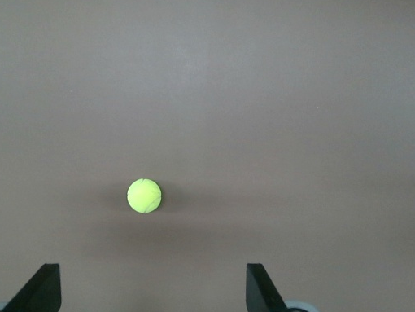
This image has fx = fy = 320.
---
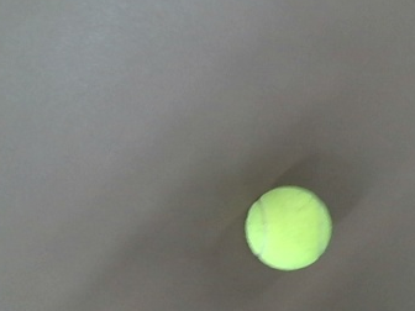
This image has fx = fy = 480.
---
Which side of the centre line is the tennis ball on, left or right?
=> right
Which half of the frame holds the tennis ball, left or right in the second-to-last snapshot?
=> left
